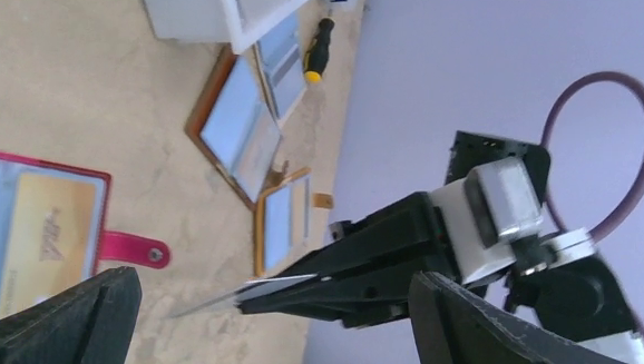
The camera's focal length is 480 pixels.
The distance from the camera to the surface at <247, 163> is 19.8 inches.
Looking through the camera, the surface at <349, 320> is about 12.9 inches away.
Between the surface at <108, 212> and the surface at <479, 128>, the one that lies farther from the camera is the surface at <479, 128>.
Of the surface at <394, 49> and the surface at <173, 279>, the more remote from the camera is the surface at <394, 49>.
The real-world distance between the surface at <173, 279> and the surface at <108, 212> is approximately 4.2 inches.
